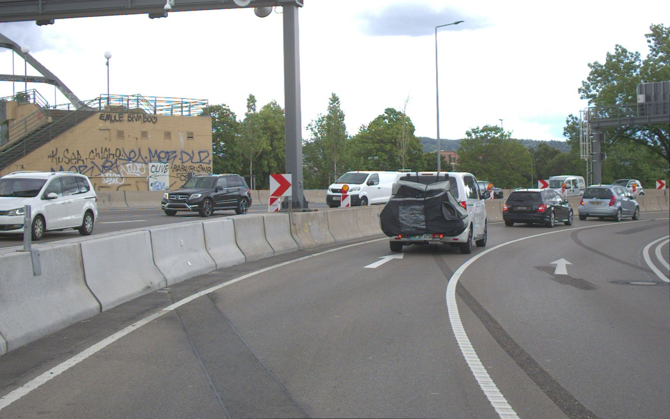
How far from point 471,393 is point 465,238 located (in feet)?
56.1

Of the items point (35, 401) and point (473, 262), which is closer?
point (35, 401)

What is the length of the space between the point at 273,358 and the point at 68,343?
2.16 meters

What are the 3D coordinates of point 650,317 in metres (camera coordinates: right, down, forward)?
(3.97, 1.40, 14.93)

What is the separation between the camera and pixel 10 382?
9.31 metres

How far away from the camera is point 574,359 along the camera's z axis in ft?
36.3

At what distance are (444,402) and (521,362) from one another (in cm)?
218

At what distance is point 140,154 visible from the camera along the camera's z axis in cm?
5837

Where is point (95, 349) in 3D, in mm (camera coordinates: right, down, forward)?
(-2224, 1342, 11197)

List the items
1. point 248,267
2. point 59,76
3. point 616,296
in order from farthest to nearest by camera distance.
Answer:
point 59,76
point 248,267
point 616,296

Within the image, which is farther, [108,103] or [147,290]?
[108,103]

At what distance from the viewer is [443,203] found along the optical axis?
25.3m

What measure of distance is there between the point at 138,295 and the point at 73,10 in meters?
17.4

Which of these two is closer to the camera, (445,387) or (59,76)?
(445,387)

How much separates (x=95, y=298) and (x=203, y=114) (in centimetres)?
4735

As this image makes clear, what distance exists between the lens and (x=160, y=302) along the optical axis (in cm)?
1562

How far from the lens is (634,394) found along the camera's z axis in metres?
9.20

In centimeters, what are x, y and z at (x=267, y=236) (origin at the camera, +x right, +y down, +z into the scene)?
(-135, 64, 2466)

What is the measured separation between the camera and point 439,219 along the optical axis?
82.8 feet

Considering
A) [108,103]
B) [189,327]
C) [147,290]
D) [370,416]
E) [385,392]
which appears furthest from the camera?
[108,103]

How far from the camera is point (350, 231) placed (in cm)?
3142

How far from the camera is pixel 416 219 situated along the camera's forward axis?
25316 mm

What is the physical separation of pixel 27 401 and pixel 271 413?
1.83 metres
